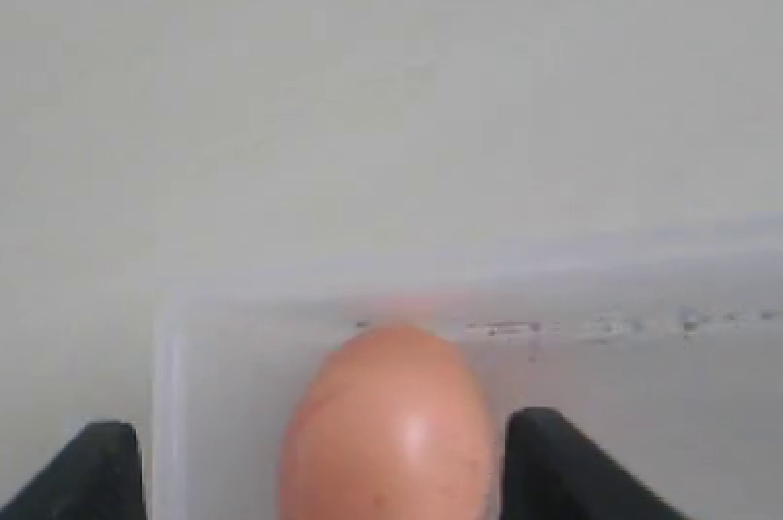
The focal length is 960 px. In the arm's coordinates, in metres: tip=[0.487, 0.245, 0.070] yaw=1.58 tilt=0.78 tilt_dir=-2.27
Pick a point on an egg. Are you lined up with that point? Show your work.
Egg: at (387, 472)
Spot straight below the gripper: (591, 432)
Gap right in the picture ≈ -0.021 m
Gap up in the picture ≈ -0.006 m
Picture right, in the arm's axes = (cos(yaw), sin(yaw)) = (cos(1.58), sin(1.58)) = (-0.009, 1.000)
Picture up, in the arm's axes = (-sin(yaw), cos(yaw)) = (-1.000, -0.009)
Move = gap right × picture right + gap up × picture up = -0.021 × (-0.009, 1.000) + (-0.006) × (-1.000, -0.009) = (0.006, -0.021) m
New position = tip + move = (0.487, 0.245) + (0.006, -0.021) = (0.493, 0.224) m
Length of the move = √(0.006² + (-0.021)²) = 0.022 m
Lined up (within 0.02 m)? 0.022 ≥ 0.02, so no
